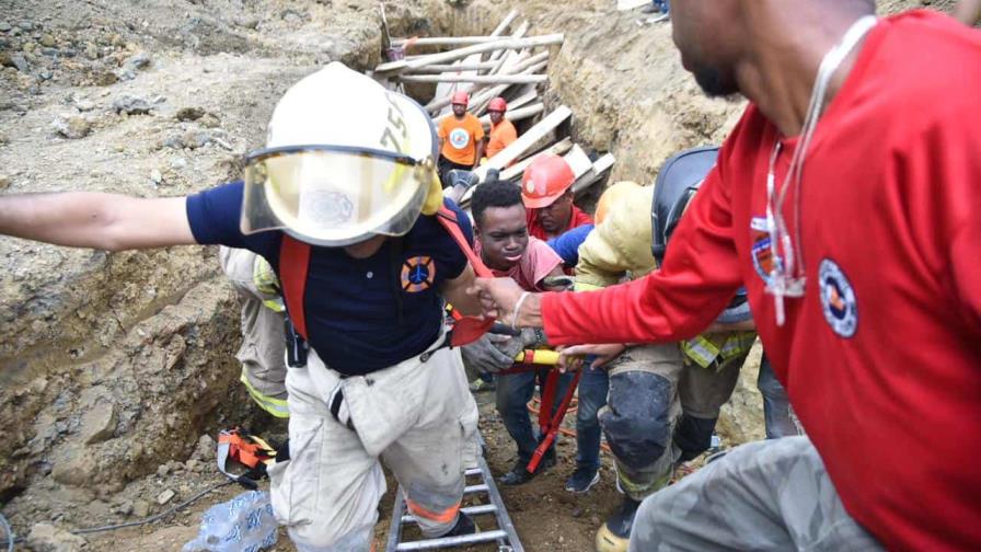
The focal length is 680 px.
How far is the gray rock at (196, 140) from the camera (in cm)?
589.1
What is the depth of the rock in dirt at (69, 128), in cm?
575.8
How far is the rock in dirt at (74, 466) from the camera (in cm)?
354.1
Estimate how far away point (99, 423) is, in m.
3.740
